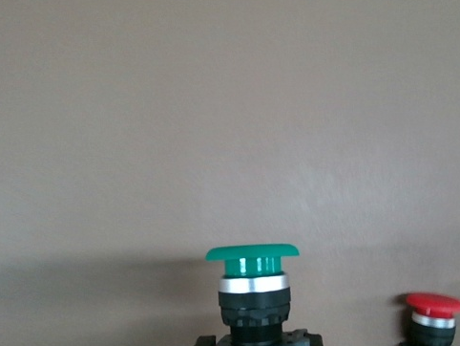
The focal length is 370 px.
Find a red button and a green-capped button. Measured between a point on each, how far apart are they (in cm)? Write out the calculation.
Red button: at (434, 305), depth ≈ 24.8 cm
Green-capped button: at (252, 261), depth ≈ 14.5 cm
Offset in the image plane ≈ 12.1 cm
Depth offset = 24.8 − 14.5 = 10.3 cm
Total distance = √(offset in the image plane² + depth offset²) = √(12.1² + 10.3²) = 15.9 cm
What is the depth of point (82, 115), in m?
0.252
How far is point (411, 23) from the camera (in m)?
0.279
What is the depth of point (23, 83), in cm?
24.8
